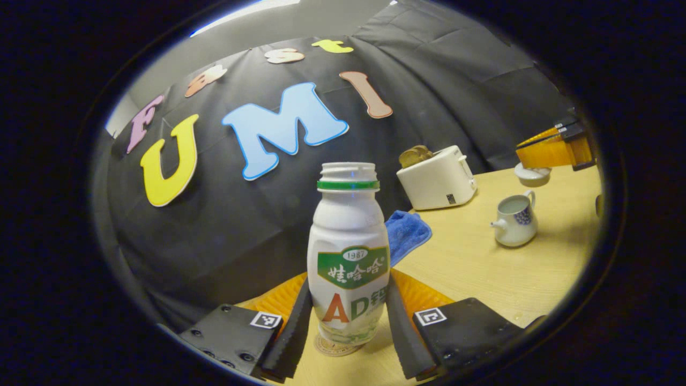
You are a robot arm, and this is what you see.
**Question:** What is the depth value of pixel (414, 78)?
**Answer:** 62.3 cm

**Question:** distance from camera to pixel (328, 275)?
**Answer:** 8.9 cm

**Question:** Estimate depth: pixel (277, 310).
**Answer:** 7.2 cm

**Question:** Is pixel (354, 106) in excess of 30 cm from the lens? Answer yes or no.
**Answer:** yes

